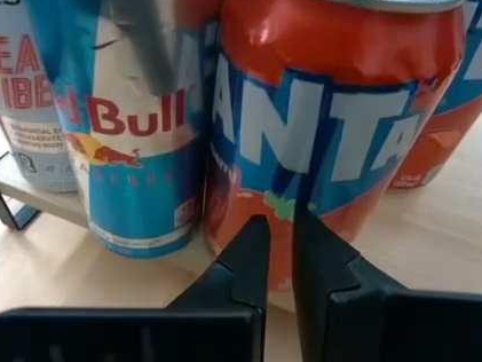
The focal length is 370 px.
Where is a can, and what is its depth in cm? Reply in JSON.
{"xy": [342, 26], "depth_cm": 8.0}
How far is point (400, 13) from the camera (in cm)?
8.0
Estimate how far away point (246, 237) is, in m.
0.09
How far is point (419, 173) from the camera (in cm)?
20.1
